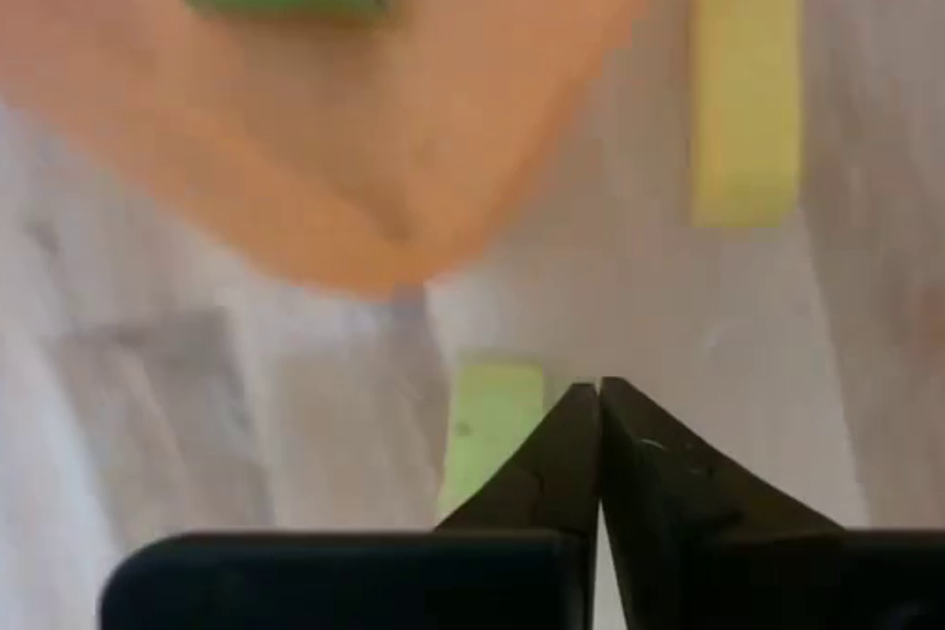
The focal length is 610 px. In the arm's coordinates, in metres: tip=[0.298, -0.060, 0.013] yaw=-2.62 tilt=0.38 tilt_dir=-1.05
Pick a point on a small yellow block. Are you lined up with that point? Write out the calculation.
Small yellow block: at (491, 433)
Where the gripper would land: (593, 391)
Gap right in the picture ≈ -0.021 m
Gap up in the picture ≈ -0.007 m
Picture right, in the arm's axes = (cos(yaw), sin(yaw)) = (cos(-2.62), sin(-2.62)) = (-0.867, -0.498)
Picture up, in the arm's axes = (-sin(yaw), cos(yaw)) = (0.498, -0.867)
Move = gap right * picture right + gap up * picture up = -0.021 * (-0.867, -0.498) + (-0.007) * (0.498, -0.867) = (0.015, 0.017) m
Target = tip + move = (0.298, -0.060) + (0.015, 0.017) = (0.313, -0.043) m
Distance to move = sqrt(0.015^2 + 0.017^2) = 0.023 m
Lined up (within 0.02 m)? 0.023 >= 0.02, so no
